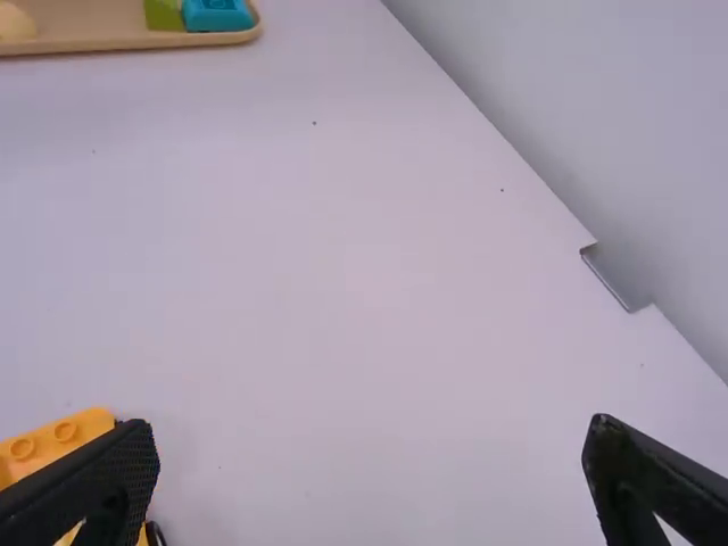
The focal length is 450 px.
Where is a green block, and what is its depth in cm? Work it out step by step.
Position in the image: (165, 16)
Endpoints: (146, 15), (181, 15)
Apparent size = 181 - 146 = 35 px
Actual size ~ 3.0 cm
Depth = focal length * actual size / apparent size = 450 * 3.0 / 35 = 38.6 cm
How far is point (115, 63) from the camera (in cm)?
37.5
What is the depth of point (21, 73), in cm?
34.4
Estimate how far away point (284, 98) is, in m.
0.399
